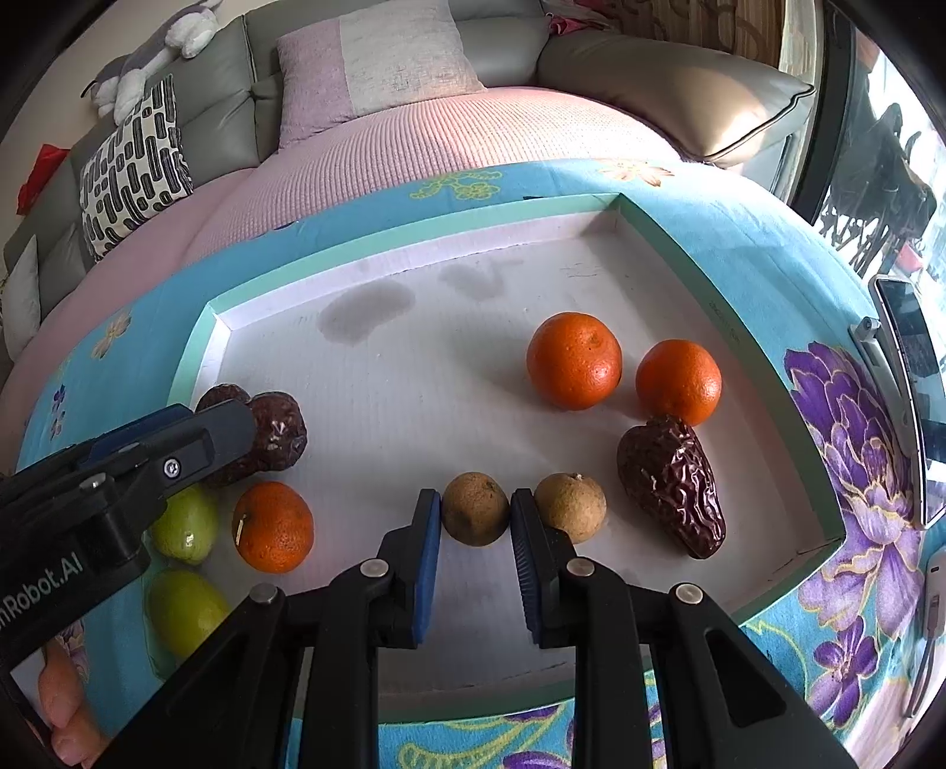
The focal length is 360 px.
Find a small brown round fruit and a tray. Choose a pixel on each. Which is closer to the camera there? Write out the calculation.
Small brown round fruit: at (474, 508), depth ≈ 11.4 cm
Tray: at (399, 338), depth ≈ 18.5 cm
Compare the depths: 11.4 < 18.5
Answer: small brown round fruit
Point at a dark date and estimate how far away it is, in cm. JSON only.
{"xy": [665, 471], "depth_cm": 10.3}
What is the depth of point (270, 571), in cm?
11.4
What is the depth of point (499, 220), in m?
0.202
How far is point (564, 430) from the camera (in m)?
0.147
